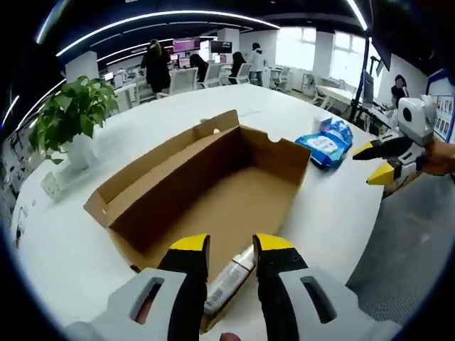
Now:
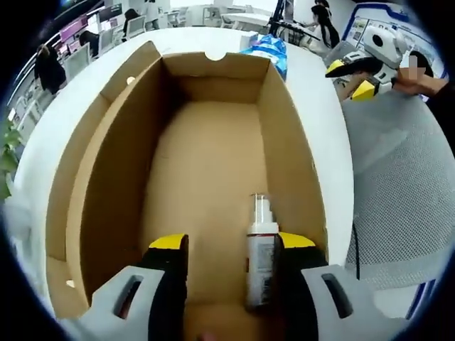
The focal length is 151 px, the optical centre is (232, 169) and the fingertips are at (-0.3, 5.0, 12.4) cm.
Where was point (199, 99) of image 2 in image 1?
[260, 166]
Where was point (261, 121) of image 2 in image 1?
[292, 200]
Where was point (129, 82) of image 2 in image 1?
[215, 132]
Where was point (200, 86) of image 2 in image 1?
[262, 157]
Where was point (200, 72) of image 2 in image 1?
[262, 146]
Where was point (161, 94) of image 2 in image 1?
[232, 152]
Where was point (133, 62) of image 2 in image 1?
[221, 120]
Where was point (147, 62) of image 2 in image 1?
[229, 125]
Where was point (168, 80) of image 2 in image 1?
[241, 144]
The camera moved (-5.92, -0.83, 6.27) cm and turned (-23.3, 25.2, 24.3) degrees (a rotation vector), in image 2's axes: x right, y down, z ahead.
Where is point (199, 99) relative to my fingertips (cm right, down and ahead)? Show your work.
Same point in image 1: (260, 166)
Lens distortion: too large to triangulate
Depth ≈ 21.8 cm
Right of the camera ≈ -5.3 cm
Down from the camera ≈ -11.2 cm
Offset = (right, down, depth) − fingertips = (-5.3, -11.2, 21.8) − (-0.3, 5.0, 12.4) = (-5.0, -16.2, 9.4) cm
Between the fingers? no
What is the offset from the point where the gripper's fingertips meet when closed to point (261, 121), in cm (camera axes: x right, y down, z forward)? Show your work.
Same point in image 1: (292, 200)
Lens distortion: too large to triangulate
Depth ≈ 20.7 cm
Right of the camera ≈ 4.2 cm
Down from the camera ≈ -6.9 cm
Offset = (right, down, depth) − fingertips = (4.2, -6.9, 20.7) − (-0.3, 5.0, 12.4) = (4.5, -11.9, 8.3) cm
Between the fingers? no
